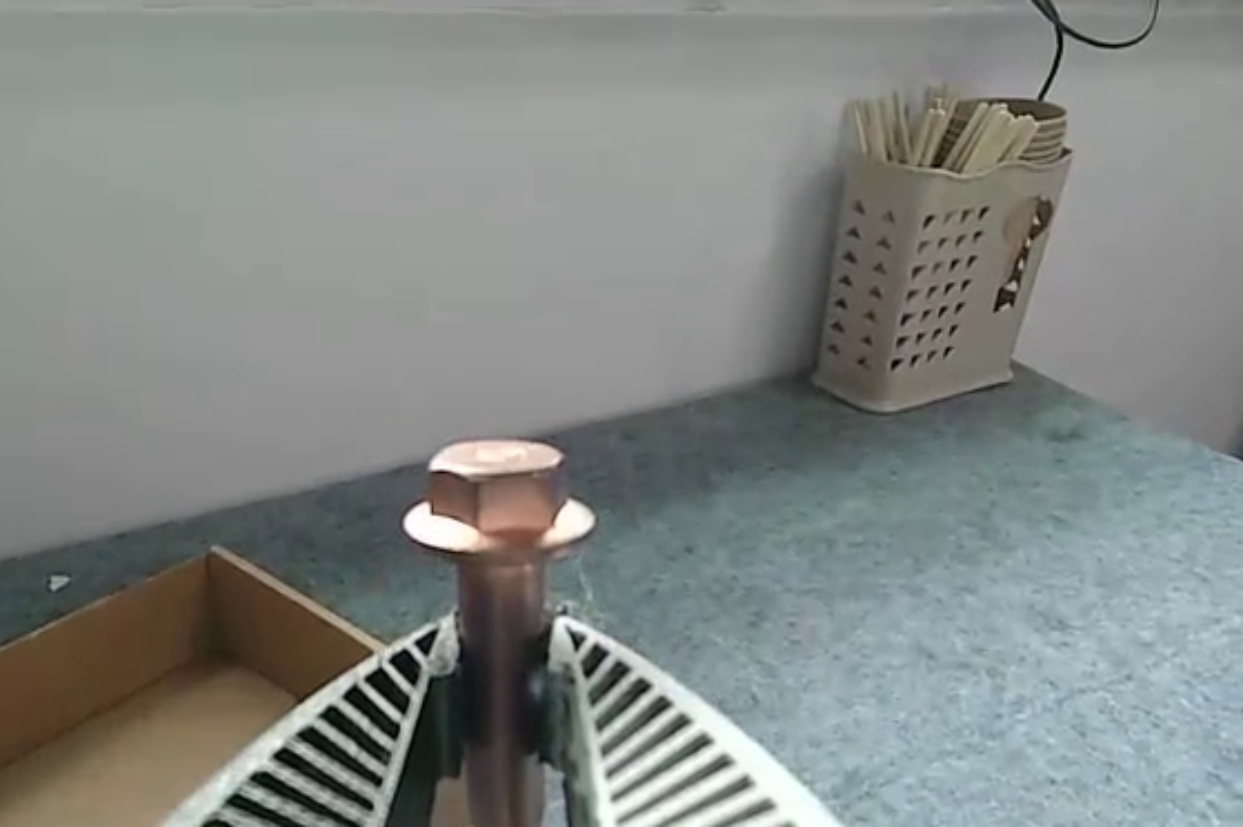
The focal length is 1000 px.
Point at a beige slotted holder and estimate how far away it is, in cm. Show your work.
Location: (937, 261)
Endpoints: (922, 402), (956, 173)
Apparent span = √((956 − 922)² + (402 − 173)²) = 232 px
True span ≈ 15.5 cm
Distance = focal length × true span ÷ apparent span = 1000 × 15.5 ÷ 232 = 66.8 cm
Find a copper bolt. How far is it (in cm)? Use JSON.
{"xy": [496, 516], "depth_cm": 11.2}
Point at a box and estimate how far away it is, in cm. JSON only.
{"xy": [23, 768], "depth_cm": 36.5}
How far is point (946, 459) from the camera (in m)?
0.615
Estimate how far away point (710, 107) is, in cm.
57.0
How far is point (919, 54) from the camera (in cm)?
63.2
